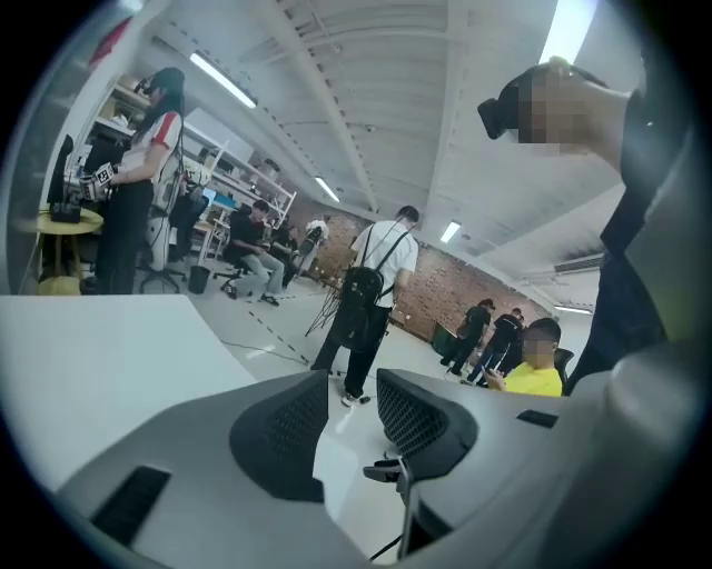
Tell me if the surface at <292, 138> is beyond 1 m from the camera.
Yes.
Camera distance of the surface at <452, 176> (metres)? Tell me briefly.
Around 2.02 m.
Please give distance of the surface at <472, 180> from the surface at <292, 138>. I need it in metres. Tell me briefly.
Around 3.46 m, point to point.
please estimate depth for the surface at <356, 271>
I need it in metres. Tell me briefly.
I'd estimate 1.08 m.
Could you check which is nearer to the camera, the surface at <309, 151> or the surface at <472, 180>? Tell me briefly.
The surface at <472, 180>, it seems.
For my depth test, please say which of the surface at <418, 341> and the surface at <320, 142> is the farther object. Tell me briefly.
the surface at <418, 341>
Checking: how far is the surface at <418, 341> from the surface at <320, 142> (metres)? Tell me briefly.
~4.90 m
